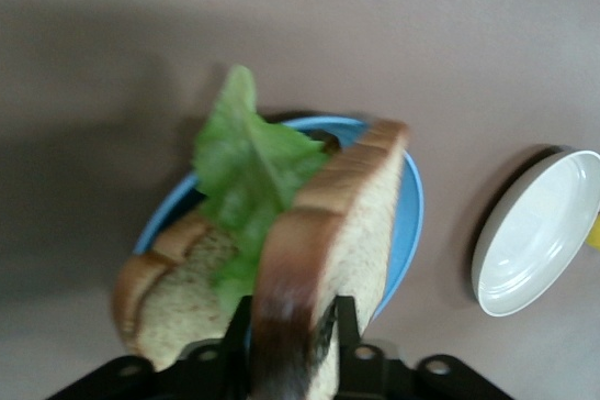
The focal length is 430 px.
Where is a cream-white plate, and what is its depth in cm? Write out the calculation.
Location: (539, 224)
Edge pixels: (483, 309), (588, 150)
Size in the image = √((588 - 483)² + (309 - 150)²) = 191 px
Physical size ≈ 19.0 cm
Depth = focal length · physical size / size in the image = 430 · 19.0 / 191 = 42.8 cm
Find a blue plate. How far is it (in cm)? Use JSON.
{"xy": [347, 129], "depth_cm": 24.9}
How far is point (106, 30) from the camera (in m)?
0.178
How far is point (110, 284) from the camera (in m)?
0.227
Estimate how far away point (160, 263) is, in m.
0.186
